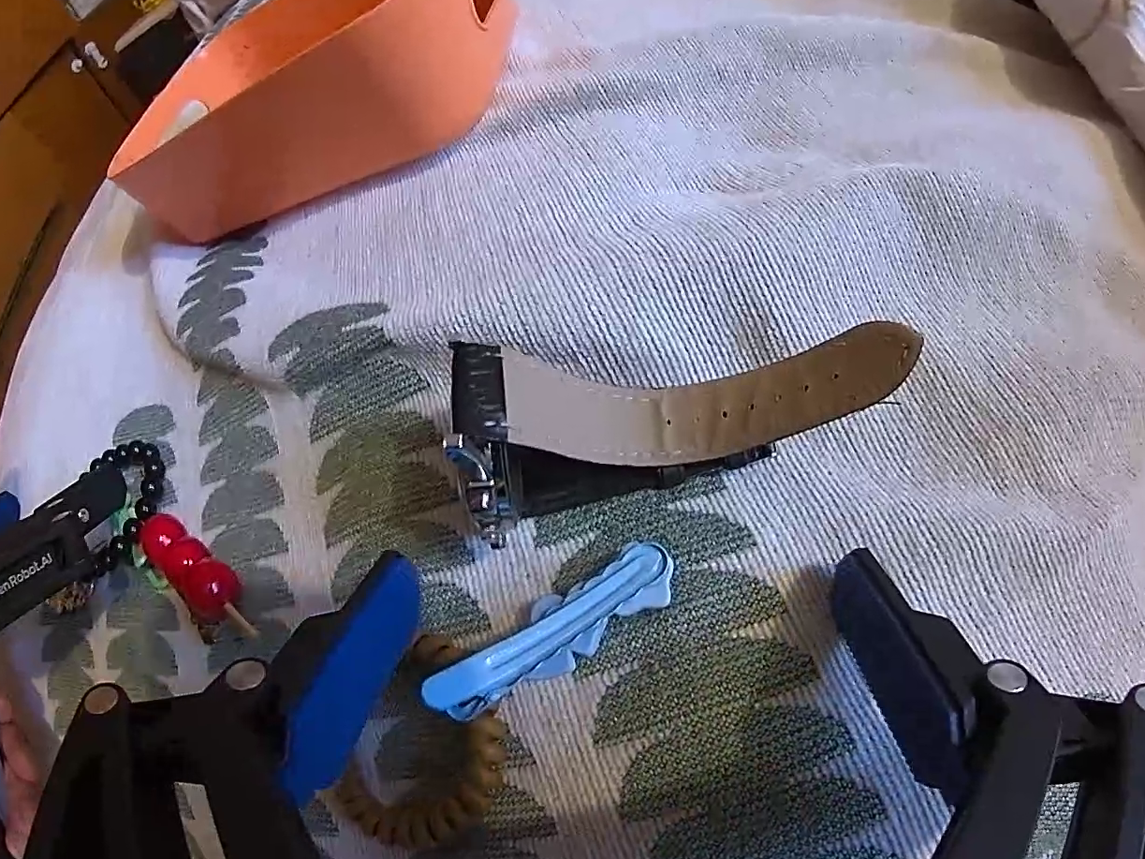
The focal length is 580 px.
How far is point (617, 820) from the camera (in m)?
0.091
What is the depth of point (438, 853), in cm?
9.6
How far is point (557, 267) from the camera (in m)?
0.152
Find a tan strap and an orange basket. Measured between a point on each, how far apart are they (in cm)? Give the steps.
Tan strap: pixel (554, 411), depth ~ 11.3 cm
Orange basket: pixel (357, 73), depth ~ 15.2 cm
Difference across the image ~ 13.1 cm
Depth difference = 15.2 - 11.3 = 3.9 cm
Total distance = sqrt(difference across the image**2 + depth difference**2) = sqrt(13.1**2 + 3.9**2) = 13.7 cm
